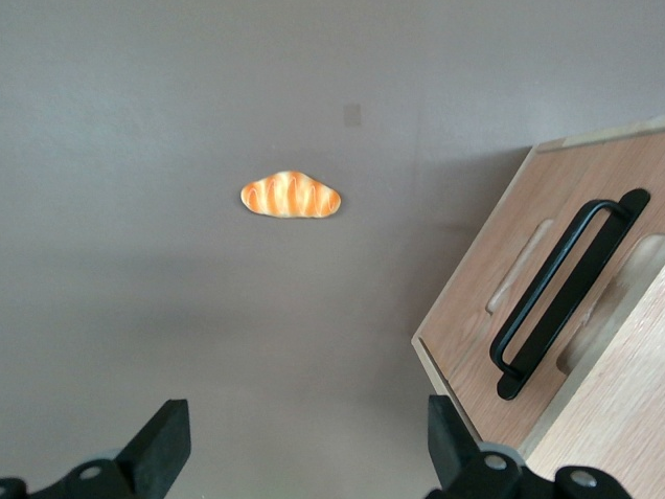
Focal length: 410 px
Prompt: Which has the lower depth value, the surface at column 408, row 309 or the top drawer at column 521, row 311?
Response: top drawer at column 521, row 311

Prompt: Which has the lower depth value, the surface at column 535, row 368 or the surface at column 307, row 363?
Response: surface at column 535, row 368

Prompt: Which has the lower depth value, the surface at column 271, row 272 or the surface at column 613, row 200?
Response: surface at column 613, row 200

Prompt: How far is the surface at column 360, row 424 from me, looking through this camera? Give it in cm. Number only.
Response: 62.4

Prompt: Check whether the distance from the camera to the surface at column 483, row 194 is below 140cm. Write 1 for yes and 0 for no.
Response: 1

